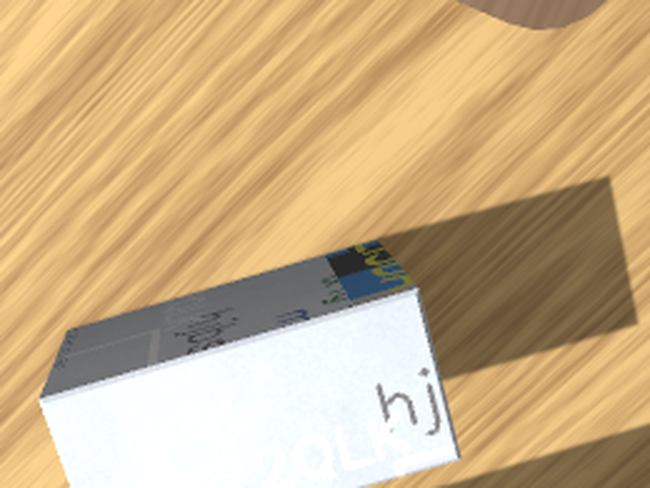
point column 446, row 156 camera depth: 22.4 cm
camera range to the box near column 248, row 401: 18.2 cm
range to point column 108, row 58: 21.3 cm
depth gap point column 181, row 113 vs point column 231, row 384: 3.5 cm
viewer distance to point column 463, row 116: 22.3 cm
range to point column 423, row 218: 22.6 cm
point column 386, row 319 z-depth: 18.2 cm
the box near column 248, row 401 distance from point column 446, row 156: 7.0 cm
